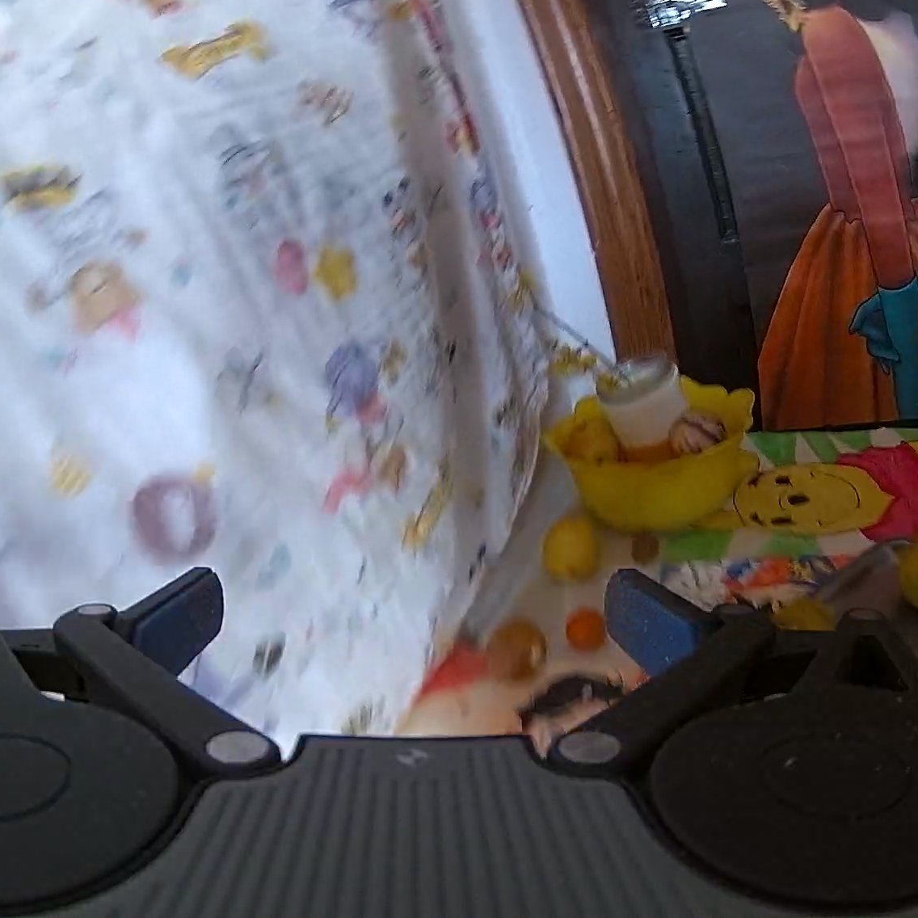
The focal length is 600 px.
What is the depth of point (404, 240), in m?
0.34
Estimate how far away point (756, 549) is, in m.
0.47
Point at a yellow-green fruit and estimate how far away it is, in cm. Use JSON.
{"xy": [572, 540], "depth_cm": 51.5}
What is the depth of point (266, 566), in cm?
24.7
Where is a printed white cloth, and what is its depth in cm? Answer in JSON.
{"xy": [141, 274], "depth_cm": 22.0}
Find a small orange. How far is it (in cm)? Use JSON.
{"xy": [586, 628], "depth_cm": 43.4}
